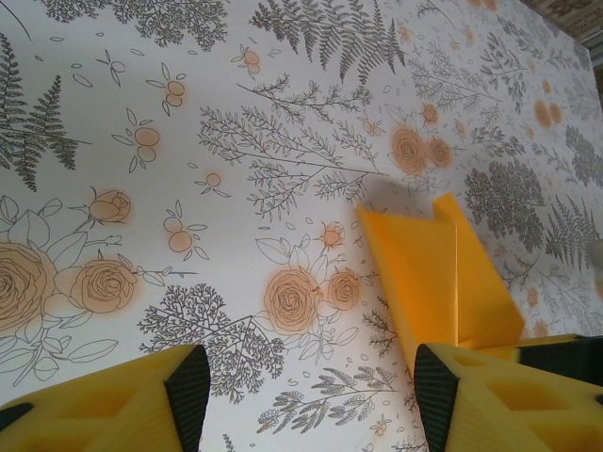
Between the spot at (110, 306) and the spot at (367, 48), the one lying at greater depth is the spot at (367, 48).
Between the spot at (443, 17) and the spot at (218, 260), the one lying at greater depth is the spot at (443, 17).
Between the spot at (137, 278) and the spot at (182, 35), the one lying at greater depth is the spot at (182, 35).
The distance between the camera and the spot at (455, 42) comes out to 396 mm.
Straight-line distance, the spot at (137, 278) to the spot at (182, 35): 151 mm.
